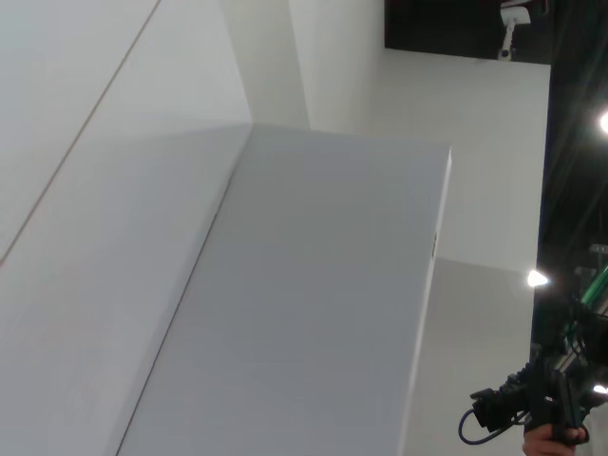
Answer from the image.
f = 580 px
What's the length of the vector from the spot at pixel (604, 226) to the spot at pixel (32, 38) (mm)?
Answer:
4241 mm
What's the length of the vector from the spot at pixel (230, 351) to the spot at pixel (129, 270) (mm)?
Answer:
215 mm
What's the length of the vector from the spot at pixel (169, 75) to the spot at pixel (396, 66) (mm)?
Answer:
1841 mm
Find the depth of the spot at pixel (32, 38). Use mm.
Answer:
552 mm
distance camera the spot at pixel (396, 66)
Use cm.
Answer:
247.2 cm
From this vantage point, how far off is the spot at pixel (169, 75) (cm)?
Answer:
80.0 cm
